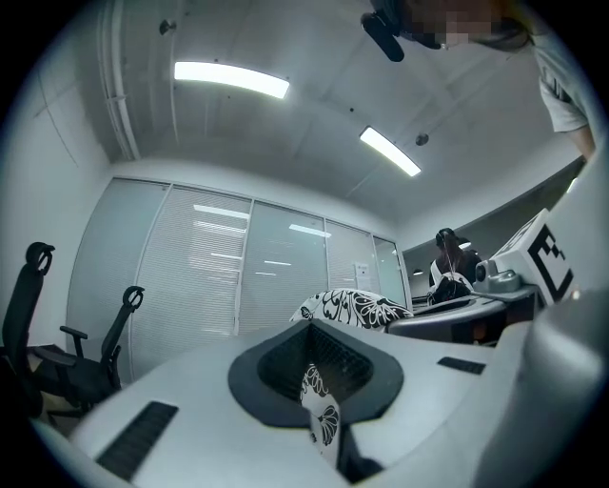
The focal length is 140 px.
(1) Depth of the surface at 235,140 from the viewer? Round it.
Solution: 198 centimeters.
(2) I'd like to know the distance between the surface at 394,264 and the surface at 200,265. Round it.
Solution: 318 centimeters.
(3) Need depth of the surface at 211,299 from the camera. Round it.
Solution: 118 centimeters.
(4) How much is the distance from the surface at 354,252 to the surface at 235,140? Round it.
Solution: 274 centimeters.
